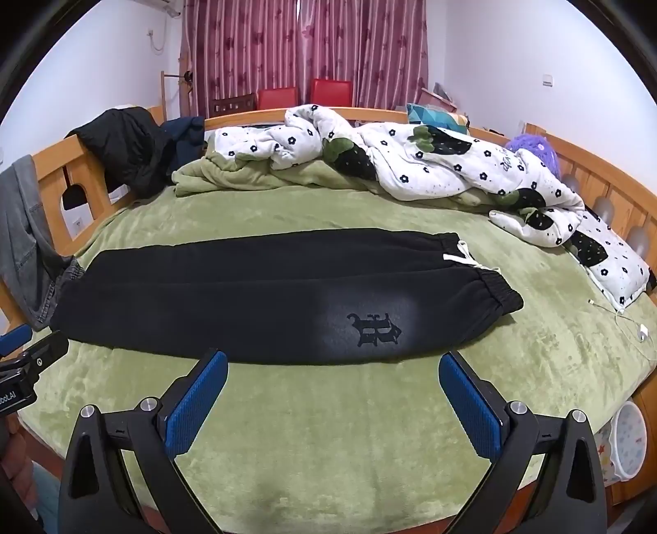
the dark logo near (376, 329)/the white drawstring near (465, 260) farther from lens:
white drawstring
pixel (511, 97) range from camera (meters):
1.043
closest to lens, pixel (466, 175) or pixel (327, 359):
pixel (327, 359)
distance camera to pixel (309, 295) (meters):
0.376
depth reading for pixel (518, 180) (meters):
0.596
